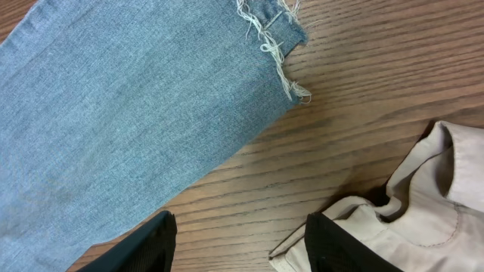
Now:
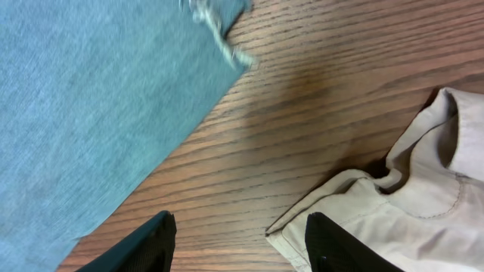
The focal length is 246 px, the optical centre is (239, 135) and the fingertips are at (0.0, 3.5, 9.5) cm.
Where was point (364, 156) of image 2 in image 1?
[365, 183]
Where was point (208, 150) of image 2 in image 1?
[214, 174]
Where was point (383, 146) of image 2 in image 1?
[383, 174]
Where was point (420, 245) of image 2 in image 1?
out of view
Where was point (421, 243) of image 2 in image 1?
[423, 270]
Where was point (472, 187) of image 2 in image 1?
[470, 217]
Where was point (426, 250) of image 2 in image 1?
out of view
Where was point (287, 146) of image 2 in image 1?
[291, 172]
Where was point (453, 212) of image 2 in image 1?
[452, 242]
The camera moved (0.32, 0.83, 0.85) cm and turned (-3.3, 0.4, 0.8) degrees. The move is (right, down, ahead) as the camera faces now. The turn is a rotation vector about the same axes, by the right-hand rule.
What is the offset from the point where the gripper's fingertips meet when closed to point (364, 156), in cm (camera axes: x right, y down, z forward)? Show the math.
In image 1: (365, 183)
Lens distortion: small
With the camera's turn undone = (365, 183) rotated by (3.3, -0.4, -0.8) degrees = (362, 167)
Disparity in y = 167 − 156 = 11 px
Pixels from centre = 167 − 135 = 32 px
Depth = (focal length × move down − pixels from centre × move ahead) / disparity = (246 × 0.83 − 32 × 0.85) / 11 = (204.18 − 27.2) / 11 = 176.98 / 11 = 16.1 cm
Right of the camera = (x − centre x) × depth / focal length = (364 − 239) × 16.1 / 246 = 8.2 cm
Down from the camera = (y − centre y) × depth / focal length = (156 − 135) × 16.1 / 246 = 1.4 cm
From the fingertips = (right, down, depth) − fingertips = (8.2, 1.4, 16.1) − (0.0, 3.5, 9.5) = (8.2, -2.1, 6.6) cm
Between the fingers? no
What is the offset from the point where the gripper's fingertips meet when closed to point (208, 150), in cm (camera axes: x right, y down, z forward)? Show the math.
In image 1: (214, 174)
Lens distortion: small
With the camera's turn undone = (214, 174) rotated by (3.3, -0.4, -0.8) degrees = (213, 160)
Disparity in y = 160 − 150 = 10 px
Pixels from centre = 160 − 135 = 25 px
Depth = (focal length × move down − pixels from centre × move ahead) / disparity = (246 × 0.83 − 25 × 0.85) / 10 = (204.18 − 21.25) / 10 = 182.93 / 10 = 18.3 cm
Right of the camera = (x − centre x) × depth / focal length = (208 − 239) × 18.3 / 246 = -2.3 cm
Down from the camera = (y − centre y) × depth / focal length = (150 − 135) × 18.3 / 246 = 1.1 cm
From the fingertips = (right, down, depth) − fingertips = (-2.3, 1.1, 18.3) − (0.0, 3.5, 9.5) = (-2.3, -2.4, 8.8) cm
Between the fingers? no
